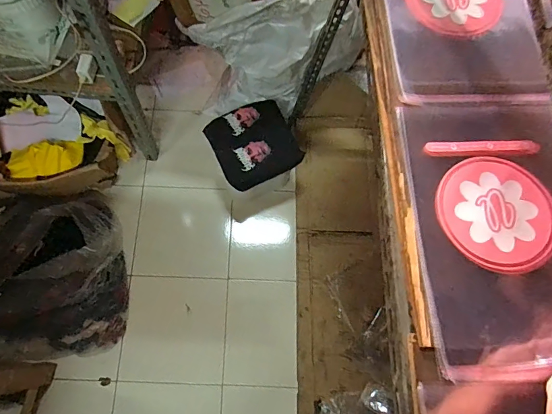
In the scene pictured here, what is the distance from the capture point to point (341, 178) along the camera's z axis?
4.496 feet

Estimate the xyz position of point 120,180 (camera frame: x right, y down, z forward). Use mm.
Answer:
(-530, -91, 1295)

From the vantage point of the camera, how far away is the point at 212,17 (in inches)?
38.87

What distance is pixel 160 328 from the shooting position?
1157 millimetres

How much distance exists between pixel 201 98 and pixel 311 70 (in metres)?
0.64

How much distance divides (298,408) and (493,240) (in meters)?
0.79

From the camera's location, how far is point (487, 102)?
635 millimetres

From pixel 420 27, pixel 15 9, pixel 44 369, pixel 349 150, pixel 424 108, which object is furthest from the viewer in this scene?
pixel 349 150

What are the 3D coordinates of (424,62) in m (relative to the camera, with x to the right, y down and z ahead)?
(0.245, -0.240, 0.667)

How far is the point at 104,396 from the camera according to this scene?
3.532 ft

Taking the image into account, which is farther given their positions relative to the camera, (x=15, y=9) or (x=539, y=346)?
(x=15, y=9)

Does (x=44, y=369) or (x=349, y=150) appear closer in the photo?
(x=44, y=369)

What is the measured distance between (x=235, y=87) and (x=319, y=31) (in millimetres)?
407

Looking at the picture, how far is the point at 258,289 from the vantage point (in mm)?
1213

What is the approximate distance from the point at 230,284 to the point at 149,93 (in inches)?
31.15

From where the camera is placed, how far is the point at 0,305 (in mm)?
1079

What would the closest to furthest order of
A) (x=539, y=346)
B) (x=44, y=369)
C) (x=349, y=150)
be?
(x=539, y=346)
(x=44, y=369)
(x=349, y=150)

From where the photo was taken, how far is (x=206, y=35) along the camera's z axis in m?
1.04

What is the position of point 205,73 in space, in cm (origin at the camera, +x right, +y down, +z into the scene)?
(-29.6, -56.1, 161.9)

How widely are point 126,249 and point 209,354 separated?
40.9 centimetres

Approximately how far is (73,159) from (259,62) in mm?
639

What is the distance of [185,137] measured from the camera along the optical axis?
138.1 cm

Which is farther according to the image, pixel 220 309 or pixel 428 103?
pixel 220 309
